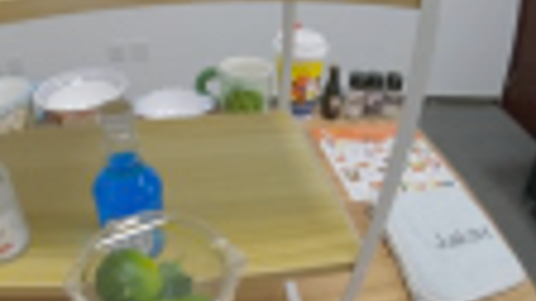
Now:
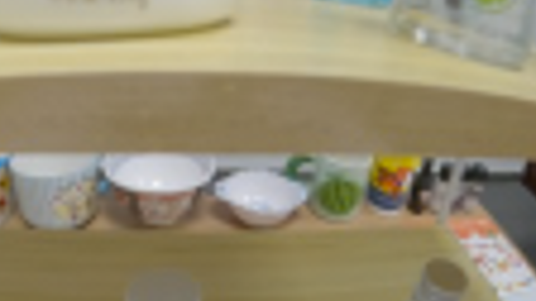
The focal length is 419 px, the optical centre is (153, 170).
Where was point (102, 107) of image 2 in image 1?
out of view
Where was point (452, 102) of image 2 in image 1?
out of view
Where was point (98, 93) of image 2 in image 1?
out of view
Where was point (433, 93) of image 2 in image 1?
out of view
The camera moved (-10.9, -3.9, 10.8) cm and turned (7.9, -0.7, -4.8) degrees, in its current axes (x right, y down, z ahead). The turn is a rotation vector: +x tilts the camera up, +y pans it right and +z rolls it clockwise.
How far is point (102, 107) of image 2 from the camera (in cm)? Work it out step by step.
Same point in image 1: out of view, so can't triangulate
Depth ≈ 4.8 cm
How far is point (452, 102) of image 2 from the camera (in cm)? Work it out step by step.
Same point in image 1: out of view, so can't triangulate
Depth ≈ 4.6 cm
